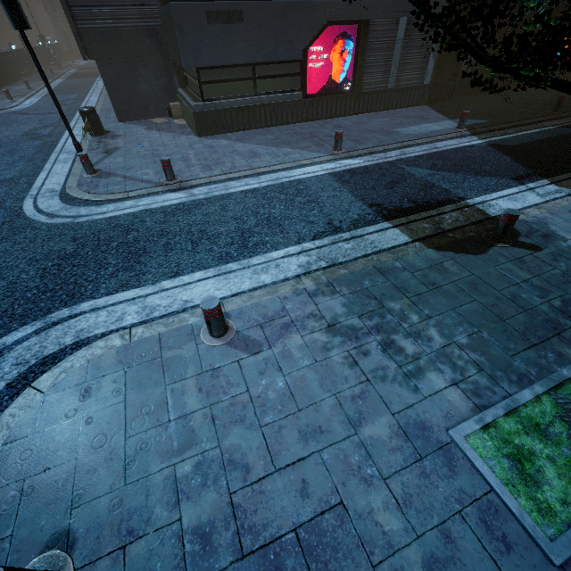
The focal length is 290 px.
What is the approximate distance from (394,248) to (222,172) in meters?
5.16

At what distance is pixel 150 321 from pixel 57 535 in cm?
227

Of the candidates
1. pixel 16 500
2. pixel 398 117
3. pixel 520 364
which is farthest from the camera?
pixel 398 117

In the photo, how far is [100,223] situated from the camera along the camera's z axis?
602 centimetres

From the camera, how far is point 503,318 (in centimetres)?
373

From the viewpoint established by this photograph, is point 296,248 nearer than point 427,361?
No

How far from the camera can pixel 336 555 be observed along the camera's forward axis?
2.12 m

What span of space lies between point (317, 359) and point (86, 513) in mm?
2459

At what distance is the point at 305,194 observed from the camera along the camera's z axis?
22.2 feet

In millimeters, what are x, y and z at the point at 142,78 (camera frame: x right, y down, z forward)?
(-5956, -8591, 11875)

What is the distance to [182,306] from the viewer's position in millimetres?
4184

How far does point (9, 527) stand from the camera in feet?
7.54

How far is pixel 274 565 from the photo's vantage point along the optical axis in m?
2.09

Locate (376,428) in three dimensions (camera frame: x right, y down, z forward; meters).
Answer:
(0.88, 1.39, 2.77)

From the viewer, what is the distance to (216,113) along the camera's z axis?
10.1 metres

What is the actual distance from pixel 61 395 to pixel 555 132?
14.8 m

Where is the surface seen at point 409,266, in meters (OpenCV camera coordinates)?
(2.00, -0.31, 4.58)

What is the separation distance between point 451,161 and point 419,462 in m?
8.25

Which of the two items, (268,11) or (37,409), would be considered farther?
(268,11)

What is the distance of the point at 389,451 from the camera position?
2625mm

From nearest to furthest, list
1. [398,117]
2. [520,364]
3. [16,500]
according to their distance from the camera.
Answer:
[16,500] → [520,364] → [398,117]

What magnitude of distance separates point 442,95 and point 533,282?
13.0 metres

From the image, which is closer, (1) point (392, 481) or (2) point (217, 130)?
(1) point (392, 481)
